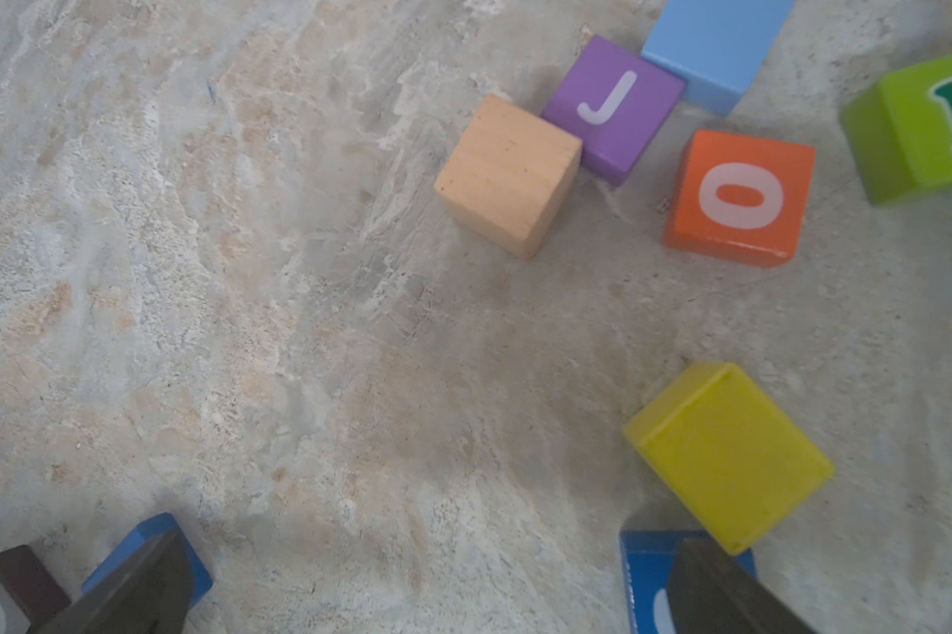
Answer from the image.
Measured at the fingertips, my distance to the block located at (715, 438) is 7.3 centimetres.
